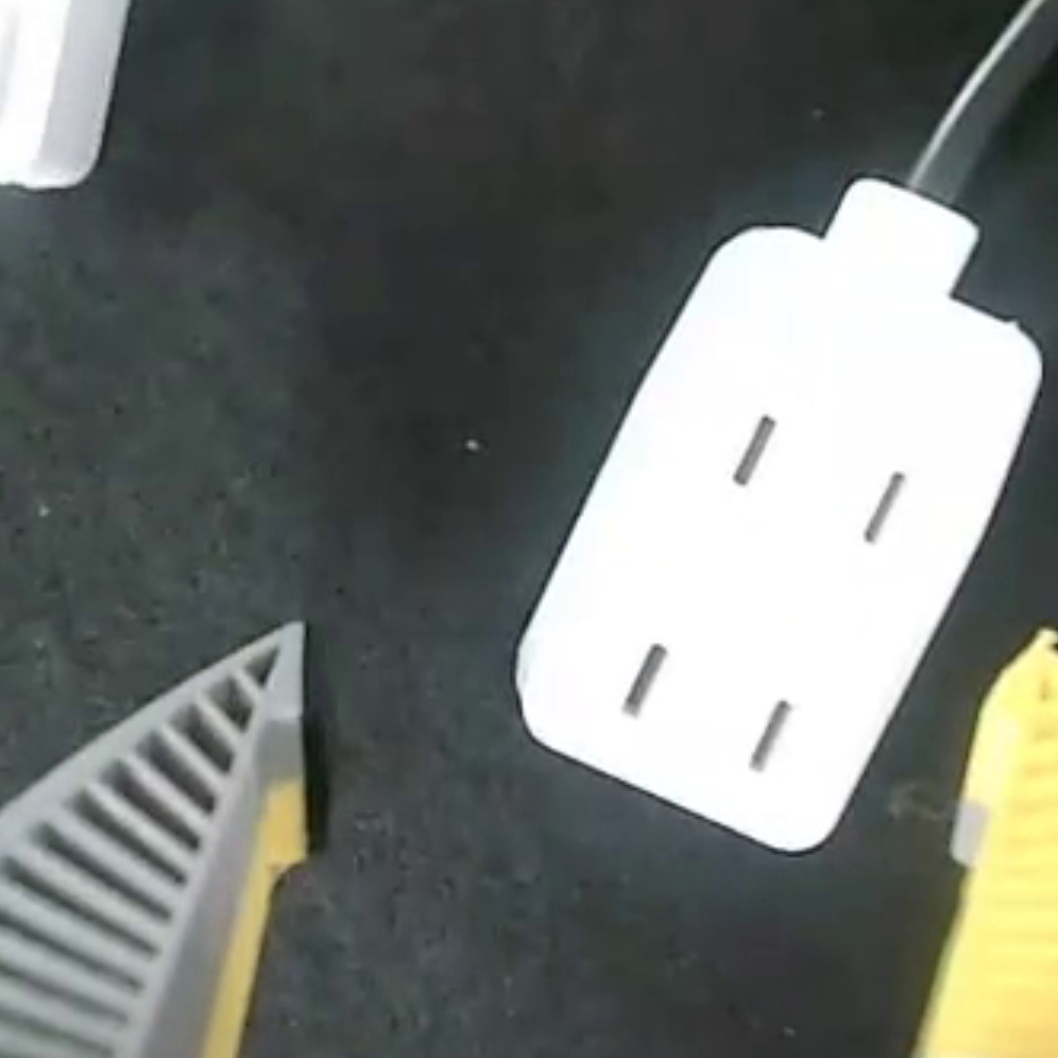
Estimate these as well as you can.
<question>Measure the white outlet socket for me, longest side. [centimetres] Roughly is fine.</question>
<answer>6</answer>
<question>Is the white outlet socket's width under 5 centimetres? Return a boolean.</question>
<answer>true</answer>
